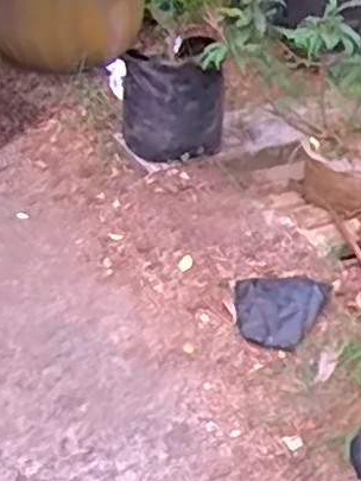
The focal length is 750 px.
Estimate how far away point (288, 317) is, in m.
1.189
